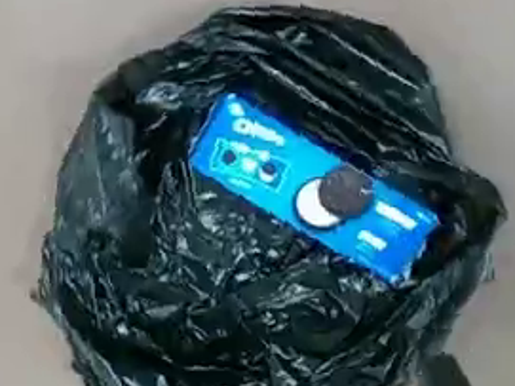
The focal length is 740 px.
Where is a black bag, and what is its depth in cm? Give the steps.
Position in the image: (236, 348)
Edges: (72, 356), (448, 139)
Apparent size = √((448 - 72)² + (356 - 139)²) = 434 px
Actual size ≈ 33.0 cm
Distance = focal length × actual size / apparent size = 740 × 33.0 / 434 = 56.3 cm
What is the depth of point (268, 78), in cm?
53.4
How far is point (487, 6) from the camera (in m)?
0.552
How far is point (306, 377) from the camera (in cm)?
60.4
